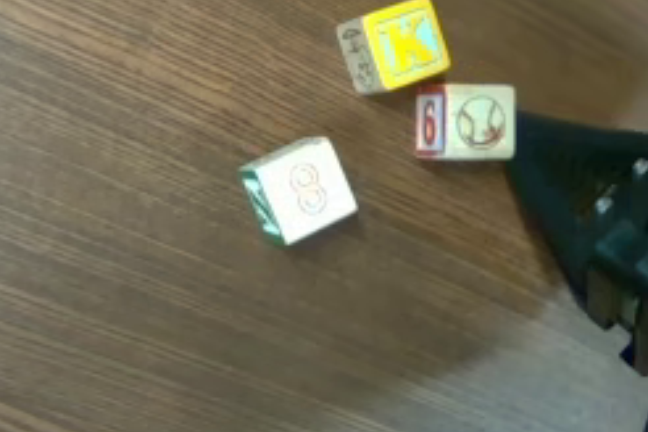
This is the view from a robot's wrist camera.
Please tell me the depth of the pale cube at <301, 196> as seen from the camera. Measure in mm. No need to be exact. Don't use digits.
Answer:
three hundred six millimetres
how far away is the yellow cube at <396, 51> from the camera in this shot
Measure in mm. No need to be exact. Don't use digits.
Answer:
three hundred twenty millimetres
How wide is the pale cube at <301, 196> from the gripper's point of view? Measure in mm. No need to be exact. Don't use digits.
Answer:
thirty-three millimetres
